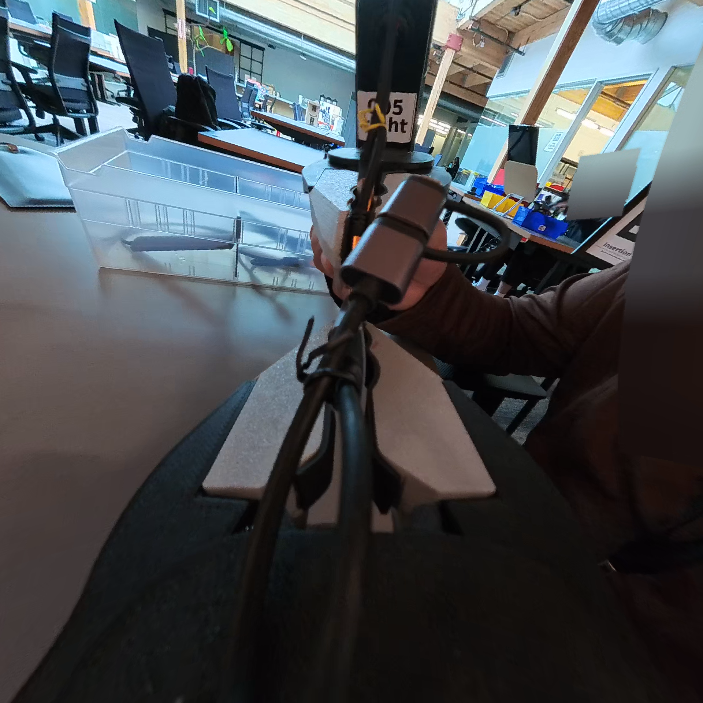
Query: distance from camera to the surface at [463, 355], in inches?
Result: 14.8
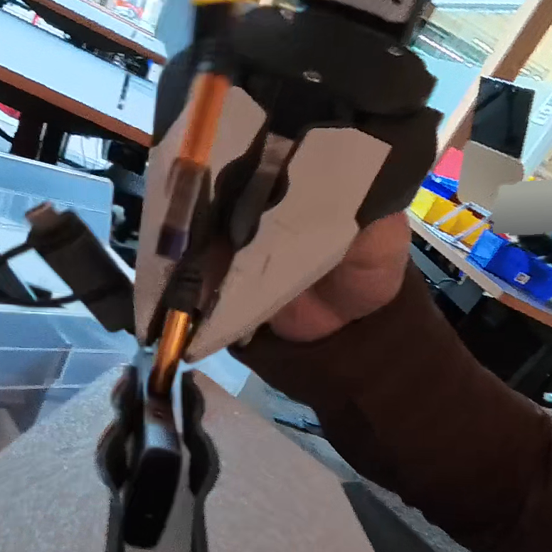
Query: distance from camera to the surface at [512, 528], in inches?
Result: 15.4
